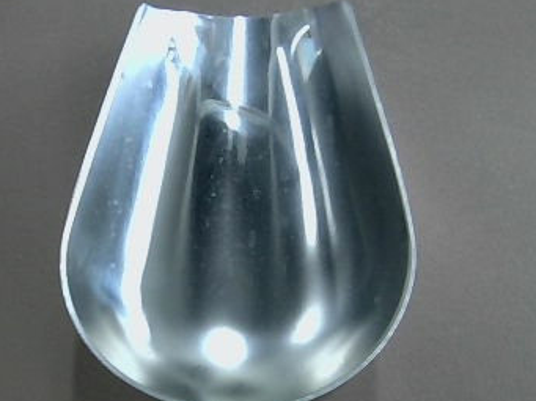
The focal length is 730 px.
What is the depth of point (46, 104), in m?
0.267
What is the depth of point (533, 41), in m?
0.249
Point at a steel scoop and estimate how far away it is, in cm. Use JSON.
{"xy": [238, 246], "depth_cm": 23.4}
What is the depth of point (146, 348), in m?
0.222
